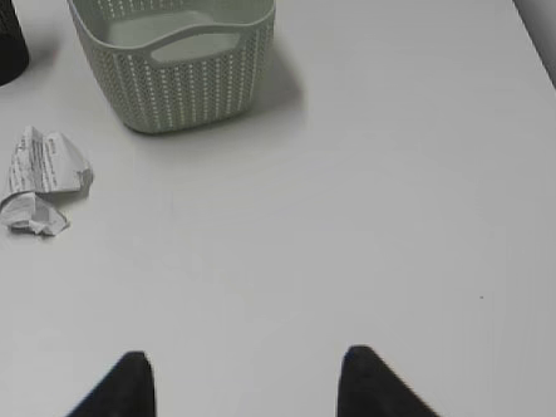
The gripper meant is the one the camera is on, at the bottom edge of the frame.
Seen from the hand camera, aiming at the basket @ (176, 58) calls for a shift up.
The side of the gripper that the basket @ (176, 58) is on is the left.
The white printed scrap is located 37.6 centimeters from the end effector's fingertips.
